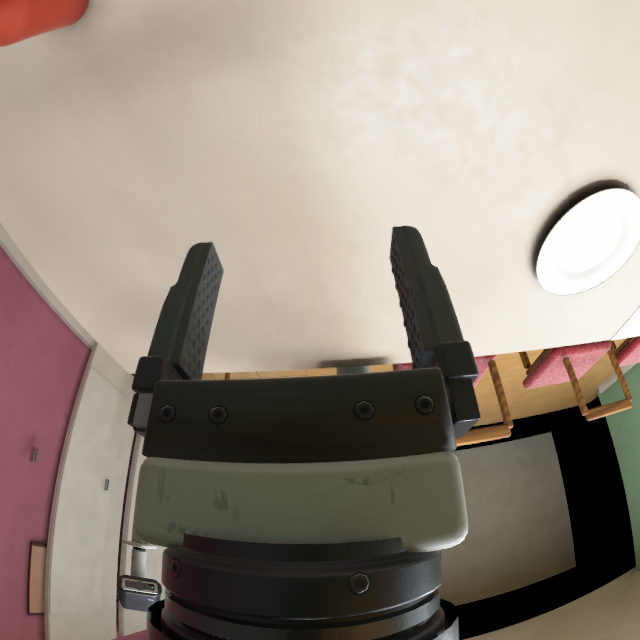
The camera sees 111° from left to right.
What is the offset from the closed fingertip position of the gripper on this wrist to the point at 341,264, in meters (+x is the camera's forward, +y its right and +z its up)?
(0.343, 0.038, 0.052)

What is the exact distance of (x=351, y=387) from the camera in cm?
7.0

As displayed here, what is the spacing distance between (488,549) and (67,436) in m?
6.284

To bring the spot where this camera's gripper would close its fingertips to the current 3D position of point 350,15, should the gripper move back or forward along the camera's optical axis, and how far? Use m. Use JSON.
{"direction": "forward", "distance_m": 0.081}

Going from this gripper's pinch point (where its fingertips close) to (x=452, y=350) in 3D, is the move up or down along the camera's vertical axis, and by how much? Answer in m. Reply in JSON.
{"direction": "down", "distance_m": 0.036}

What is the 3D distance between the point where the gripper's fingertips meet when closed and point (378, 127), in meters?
0.260

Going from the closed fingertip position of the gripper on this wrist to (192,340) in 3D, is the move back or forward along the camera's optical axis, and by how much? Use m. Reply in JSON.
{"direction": "back", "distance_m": 0.029}

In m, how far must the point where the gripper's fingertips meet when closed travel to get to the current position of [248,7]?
0.269

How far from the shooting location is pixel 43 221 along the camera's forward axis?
361 mm

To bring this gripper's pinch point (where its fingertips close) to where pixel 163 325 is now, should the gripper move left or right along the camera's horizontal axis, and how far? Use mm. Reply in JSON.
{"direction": "left", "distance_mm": 43}

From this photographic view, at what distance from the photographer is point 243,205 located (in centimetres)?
38.4

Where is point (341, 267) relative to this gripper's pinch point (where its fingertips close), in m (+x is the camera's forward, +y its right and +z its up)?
(0.347, 0.038, 0.048)

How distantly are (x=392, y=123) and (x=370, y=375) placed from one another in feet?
1.066

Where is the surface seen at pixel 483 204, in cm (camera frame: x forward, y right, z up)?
(38.0, 21.5, 15.2)

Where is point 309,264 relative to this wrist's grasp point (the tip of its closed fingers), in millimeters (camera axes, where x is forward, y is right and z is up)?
(341, -8, 51)

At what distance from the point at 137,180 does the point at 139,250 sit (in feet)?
0.399

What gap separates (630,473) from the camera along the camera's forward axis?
8.918ft

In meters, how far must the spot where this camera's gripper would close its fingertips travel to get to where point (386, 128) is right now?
0.262

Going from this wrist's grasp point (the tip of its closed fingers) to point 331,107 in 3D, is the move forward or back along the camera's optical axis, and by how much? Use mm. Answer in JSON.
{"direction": "forward", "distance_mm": 161}

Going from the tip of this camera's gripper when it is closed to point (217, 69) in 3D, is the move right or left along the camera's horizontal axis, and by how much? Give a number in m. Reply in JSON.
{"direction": "left", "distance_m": 0.093}
